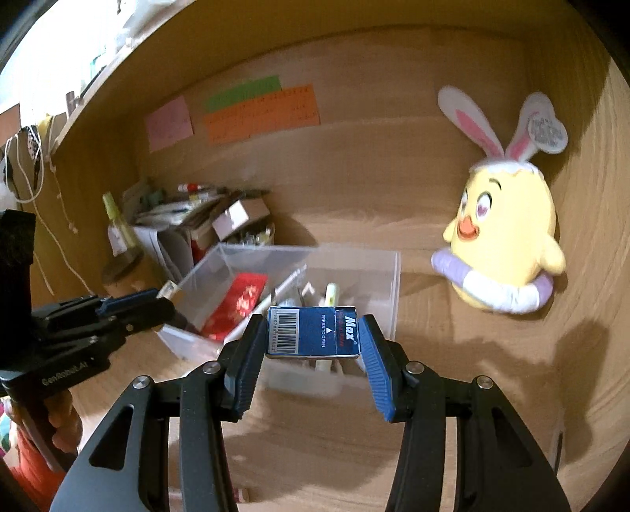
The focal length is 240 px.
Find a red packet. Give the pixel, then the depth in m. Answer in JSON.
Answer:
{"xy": [236, 305], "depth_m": 0.297}

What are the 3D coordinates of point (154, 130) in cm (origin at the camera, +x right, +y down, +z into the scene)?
(-33.2, -28.0, 38.4)

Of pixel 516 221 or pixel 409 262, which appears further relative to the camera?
pixel 409 262

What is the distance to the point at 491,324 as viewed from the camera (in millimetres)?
228

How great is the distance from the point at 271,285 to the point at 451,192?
302mm

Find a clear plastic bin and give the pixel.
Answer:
(388, 276)

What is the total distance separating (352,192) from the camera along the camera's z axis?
1.184 feet

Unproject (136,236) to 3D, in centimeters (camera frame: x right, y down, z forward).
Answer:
(-30.3, -4.3, 34.4)

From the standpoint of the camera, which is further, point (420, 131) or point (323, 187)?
point (323, 187)

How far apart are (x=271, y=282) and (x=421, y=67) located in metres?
0.374

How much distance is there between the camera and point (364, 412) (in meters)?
0.191

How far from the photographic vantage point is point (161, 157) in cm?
42.2

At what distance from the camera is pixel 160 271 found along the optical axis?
354 millimetres

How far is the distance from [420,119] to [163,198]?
0.525 meters

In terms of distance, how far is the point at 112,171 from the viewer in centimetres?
39.3

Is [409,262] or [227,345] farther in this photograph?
[409,262]

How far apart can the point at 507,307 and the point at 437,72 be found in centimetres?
29.3

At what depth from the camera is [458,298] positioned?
0.907ft

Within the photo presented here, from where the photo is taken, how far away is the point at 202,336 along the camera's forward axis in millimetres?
261
